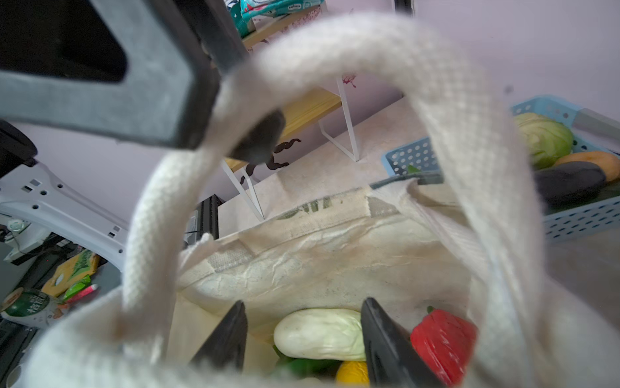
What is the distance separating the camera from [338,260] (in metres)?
0.226

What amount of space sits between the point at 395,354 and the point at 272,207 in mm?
529

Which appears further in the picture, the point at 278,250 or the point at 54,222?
the point at 54,222

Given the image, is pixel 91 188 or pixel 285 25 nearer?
pixel 285 25

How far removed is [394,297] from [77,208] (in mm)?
433

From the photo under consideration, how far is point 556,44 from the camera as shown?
15.45 inches

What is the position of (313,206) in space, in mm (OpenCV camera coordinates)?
(2, 9, 186)

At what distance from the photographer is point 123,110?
0.044 m

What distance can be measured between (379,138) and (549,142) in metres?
0.325

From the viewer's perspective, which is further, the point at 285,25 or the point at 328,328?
the point at 285,25

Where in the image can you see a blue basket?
(578, 215)

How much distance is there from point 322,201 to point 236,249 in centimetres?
8.5

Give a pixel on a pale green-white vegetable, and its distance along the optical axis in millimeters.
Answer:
(319,333), 258 millimeters

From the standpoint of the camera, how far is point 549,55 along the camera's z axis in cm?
40.8

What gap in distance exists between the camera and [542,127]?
34.3cm

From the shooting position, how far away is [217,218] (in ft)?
2.087

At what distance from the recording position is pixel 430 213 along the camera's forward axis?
14.2 centimetres

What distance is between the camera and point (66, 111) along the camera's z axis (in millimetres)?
47

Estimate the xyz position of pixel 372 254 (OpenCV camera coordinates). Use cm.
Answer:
(6.1, 5.5, 22.2)
